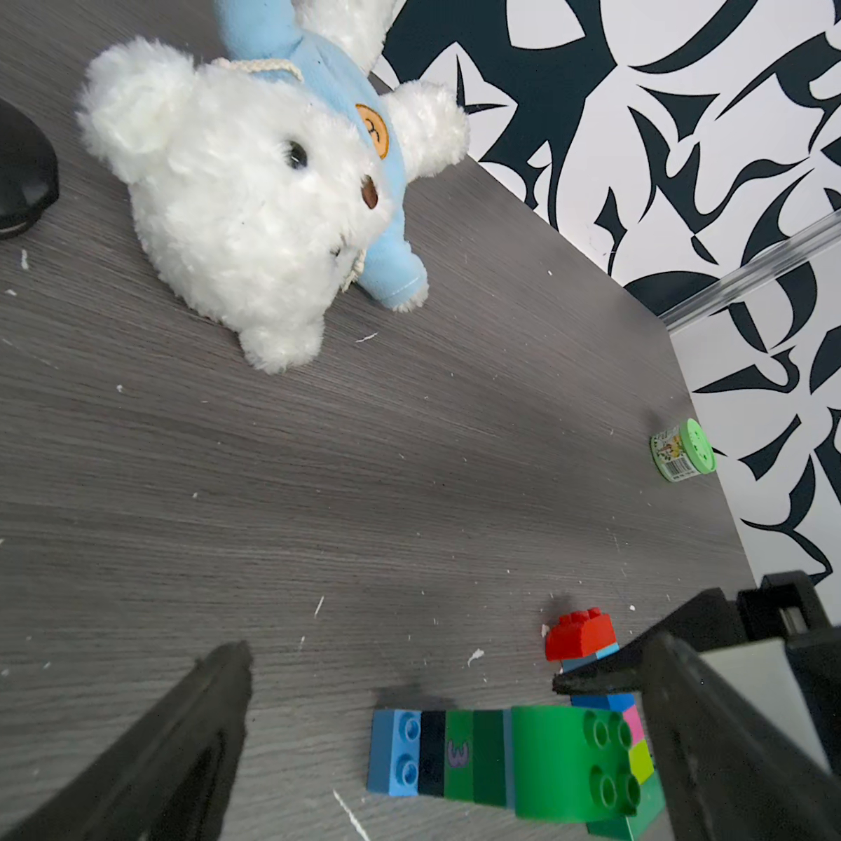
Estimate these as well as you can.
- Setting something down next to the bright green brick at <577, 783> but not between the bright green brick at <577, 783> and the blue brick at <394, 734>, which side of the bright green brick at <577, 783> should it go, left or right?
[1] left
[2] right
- [2]
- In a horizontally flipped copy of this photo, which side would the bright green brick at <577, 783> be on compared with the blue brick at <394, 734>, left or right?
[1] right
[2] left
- [2]
